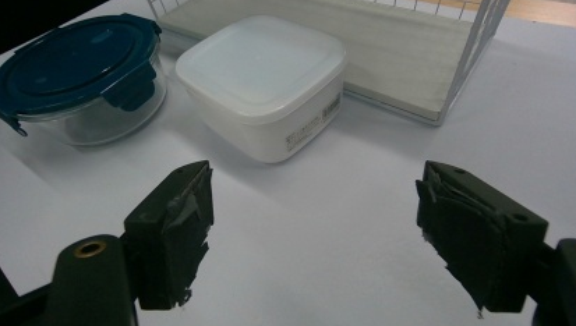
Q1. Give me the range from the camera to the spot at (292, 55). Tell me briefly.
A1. The spot at (292, 55) is at a depth of 24.4 cm.

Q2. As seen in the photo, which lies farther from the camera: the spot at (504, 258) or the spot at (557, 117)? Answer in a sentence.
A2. Of the spot at (504, 258) and the spot at (557, 117), the more remote from the camera is the spot at (557, 117).

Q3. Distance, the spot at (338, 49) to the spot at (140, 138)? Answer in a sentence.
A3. The 3D distance between the spot at (338, 49) and the spot at (140, 138) comes to 20.6 cm.

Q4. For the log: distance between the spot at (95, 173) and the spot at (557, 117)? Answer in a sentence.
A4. The distance from the spot at (95, 173) to the spot at (557, 117) is 40.7 cm.

